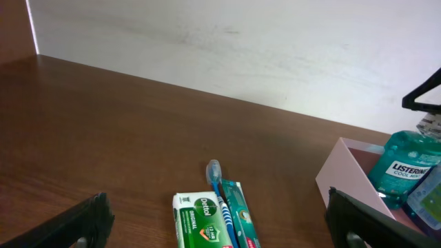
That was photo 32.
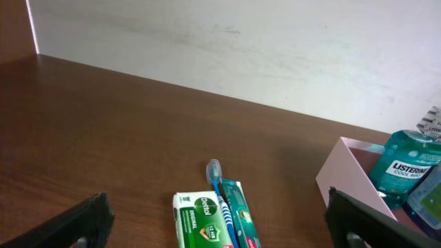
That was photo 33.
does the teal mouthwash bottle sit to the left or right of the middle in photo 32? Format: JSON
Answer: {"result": "right"}
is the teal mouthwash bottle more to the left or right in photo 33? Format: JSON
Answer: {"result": "right"}
